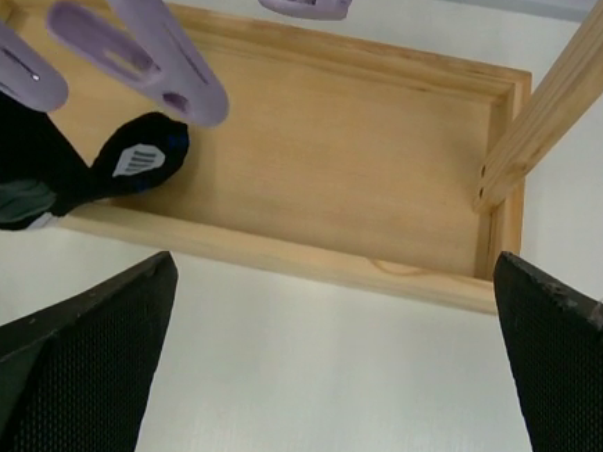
How far is point (72, 128) to point (64, 225), in centimetres? Just the number.
=> 10.6
Point (56, 388): more than 7 cm from the lens or not? (yes/no)
=> Yes.
So how far away from us is point (345, 322) in this picture, in centimetres? Just the number.
=> 48.7
Camera-to-point (72, 128) range, in centimetres? Just the number.
=> 55.0
I need the actual distance from point (243, 343) to point (25, 297), not the on-screen one. Measure in centimetres. Just the number.
=> 19.6
Measure how far point (578, 246) and point (56, 388) are from each other. Measure in centimetres. Just the number.
=> 51.7
Depth reading at point (25, 297), in centimetres? Just the number.
=> 49.9
quick q: point (578, 246) under 26 cm from the cam? (yes/no)
=> No.
